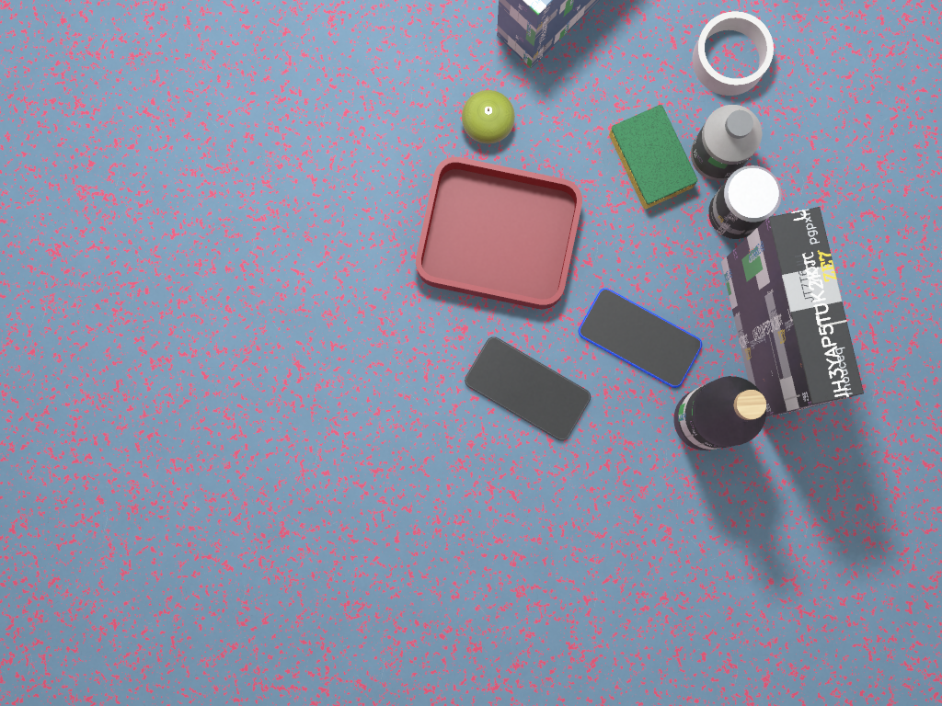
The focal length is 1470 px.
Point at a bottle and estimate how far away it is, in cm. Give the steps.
Pixel: (726, 142)
Edge pixels: (704, 125), (747, 160)
Size in the image = sqrt((747 - 704)^2 + (160 - 125)^2) = 55 px
Actual size: about 6.4 cm
Depth = focal length * actual size / size in the image = 1470 * 6.4 / 55 = 171.1 cm
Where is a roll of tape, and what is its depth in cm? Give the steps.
Pixel: (745, 28)
Edge pixels: (714, 91), (752, 15)
Size in the image = sqrt((752 - 714)^2 + (91 - 15)^2) = 85 px
Actual size: about 10.0 cm
Depth = focal length * actual size / size in the image = 1470 * 10.0 / 85 = 172.9 cm
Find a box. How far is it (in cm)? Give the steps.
Pixel: (791, 314)
Edge pixels: (766, 218), (810, 406)
Size in the image = sqrt((810 - 766)^2 + (406 - 218)^2) = 193 px
Actual size: about 20.0 cm
Depth = focal length * actual size / size in the image = 1470 * 20.0 / 193 = 152.3 cm
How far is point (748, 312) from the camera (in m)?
1.703
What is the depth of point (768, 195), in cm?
168.4
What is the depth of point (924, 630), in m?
1.757
